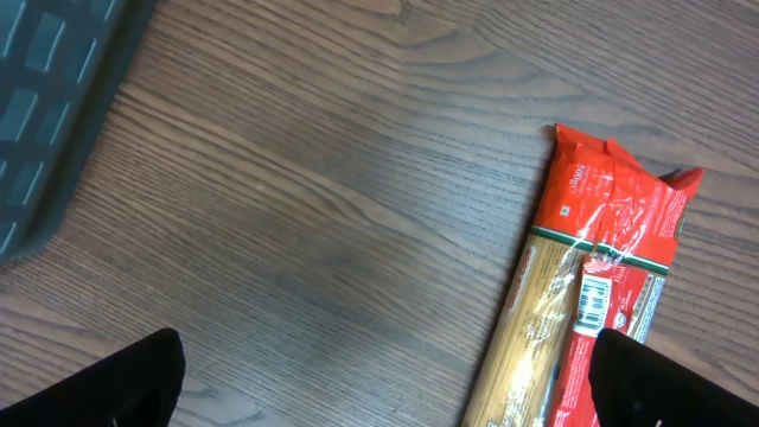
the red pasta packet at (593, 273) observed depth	0.213 meters
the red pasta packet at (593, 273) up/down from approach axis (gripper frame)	0.051 meters down
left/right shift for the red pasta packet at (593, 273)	0.118 meters right
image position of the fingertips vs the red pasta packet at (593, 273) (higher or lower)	lower
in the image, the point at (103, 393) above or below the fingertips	below
